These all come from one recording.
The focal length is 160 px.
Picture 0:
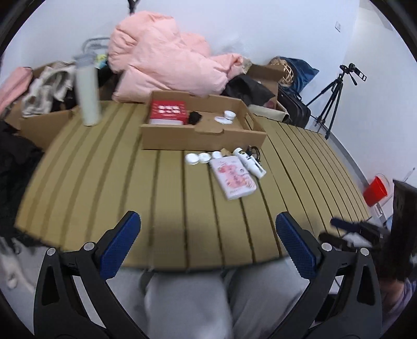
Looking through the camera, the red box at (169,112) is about 438 mm away.
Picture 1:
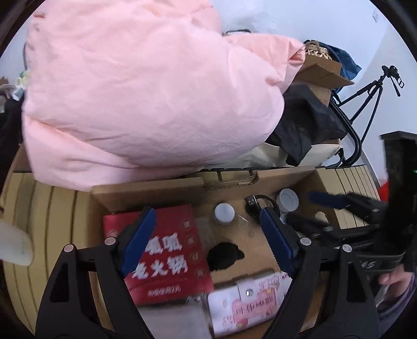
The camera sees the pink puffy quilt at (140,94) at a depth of 108 mm.
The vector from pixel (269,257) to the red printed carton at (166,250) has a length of 146 mm.
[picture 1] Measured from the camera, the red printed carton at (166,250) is 148 mm away.
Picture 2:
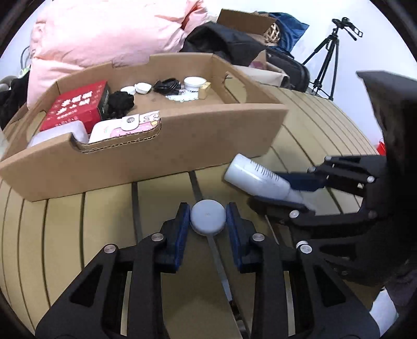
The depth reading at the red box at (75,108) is 155 mm.
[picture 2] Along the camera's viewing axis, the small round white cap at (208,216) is 113 mm out.
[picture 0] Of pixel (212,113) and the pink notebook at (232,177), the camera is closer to the pink notebook at (232,177).
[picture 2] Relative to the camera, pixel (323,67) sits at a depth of 693 mm.
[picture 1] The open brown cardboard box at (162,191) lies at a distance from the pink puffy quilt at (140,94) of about 95 mm.
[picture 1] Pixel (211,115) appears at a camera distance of 138 mm.
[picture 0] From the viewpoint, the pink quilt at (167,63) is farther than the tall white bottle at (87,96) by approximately 106 mm.
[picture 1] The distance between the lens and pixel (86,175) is 142 mm.
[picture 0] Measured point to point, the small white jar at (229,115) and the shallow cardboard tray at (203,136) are 212 mm apart.
